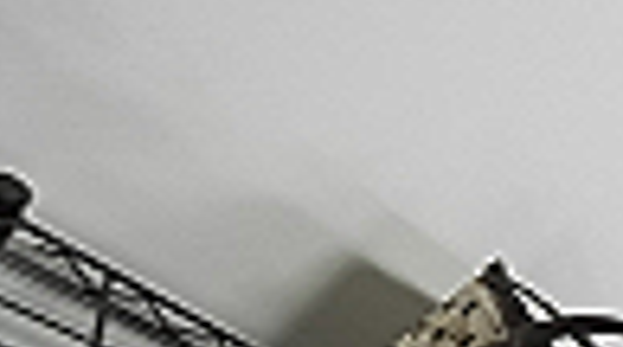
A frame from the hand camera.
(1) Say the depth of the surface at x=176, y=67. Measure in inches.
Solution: About 15.1 inches
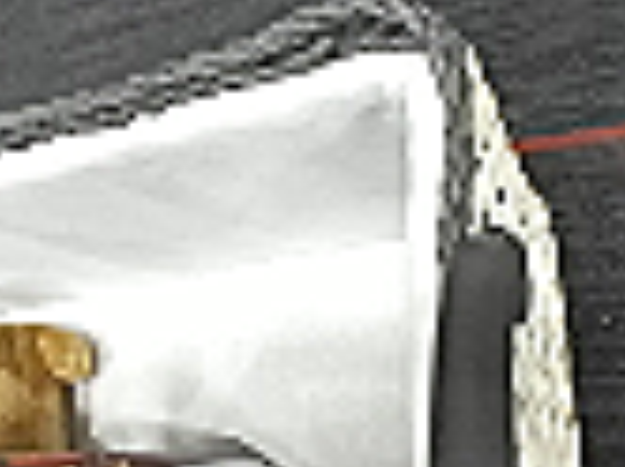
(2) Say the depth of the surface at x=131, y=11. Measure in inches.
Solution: About 21.2 inches
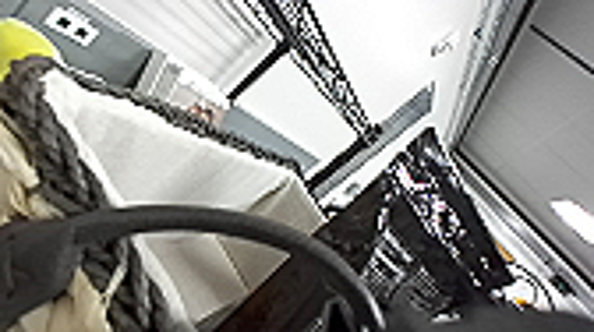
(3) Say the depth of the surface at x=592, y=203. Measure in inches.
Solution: About 93.0 inches
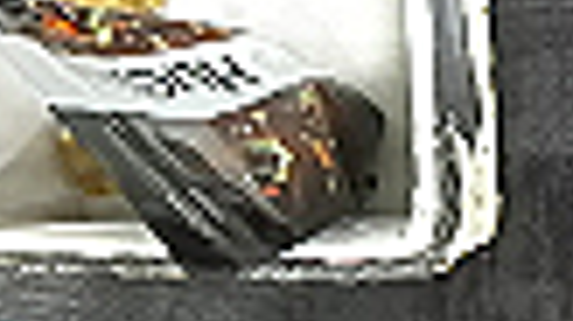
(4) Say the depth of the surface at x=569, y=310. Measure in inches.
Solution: About 16.3 inches
